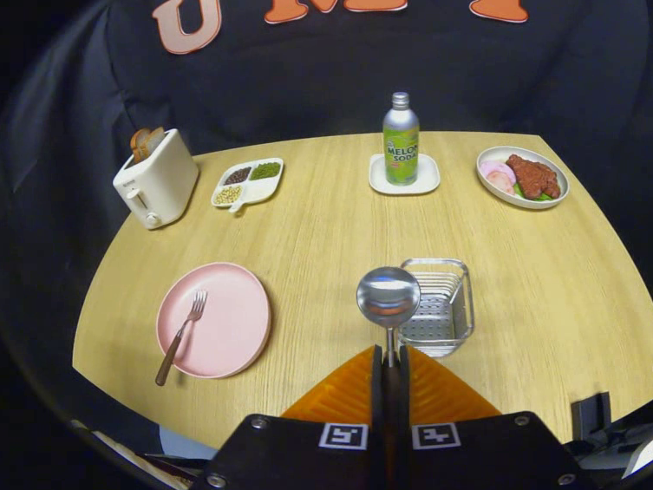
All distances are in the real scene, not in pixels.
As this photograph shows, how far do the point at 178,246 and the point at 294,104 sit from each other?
0.532 metres

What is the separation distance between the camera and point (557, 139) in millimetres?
570

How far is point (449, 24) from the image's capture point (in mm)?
412

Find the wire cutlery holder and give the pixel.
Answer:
[438,304]

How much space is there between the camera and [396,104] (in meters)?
0.375

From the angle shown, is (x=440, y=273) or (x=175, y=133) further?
(x=175, y=133)

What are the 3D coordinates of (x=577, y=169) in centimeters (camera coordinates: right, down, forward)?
(78.7, -28.1, 61.7)

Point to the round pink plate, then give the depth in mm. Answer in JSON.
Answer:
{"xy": [237, 326], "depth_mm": 373}

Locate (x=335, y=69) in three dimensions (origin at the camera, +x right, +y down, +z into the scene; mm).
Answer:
(-7, -510, 601)

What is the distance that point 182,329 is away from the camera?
36.2 centimetres

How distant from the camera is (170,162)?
1.778 ft

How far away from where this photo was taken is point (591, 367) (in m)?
0.201

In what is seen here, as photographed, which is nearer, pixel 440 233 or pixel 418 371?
pixel 418 371

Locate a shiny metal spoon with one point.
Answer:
[388, 297]

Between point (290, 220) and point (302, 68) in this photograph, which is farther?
point (302, 68)

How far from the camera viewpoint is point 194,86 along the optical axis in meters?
0.702

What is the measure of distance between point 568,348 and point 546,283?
0.115m

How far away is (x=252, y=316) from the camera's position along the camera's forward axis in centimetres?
37.7

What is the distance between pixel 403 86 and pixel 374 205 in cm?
41.0
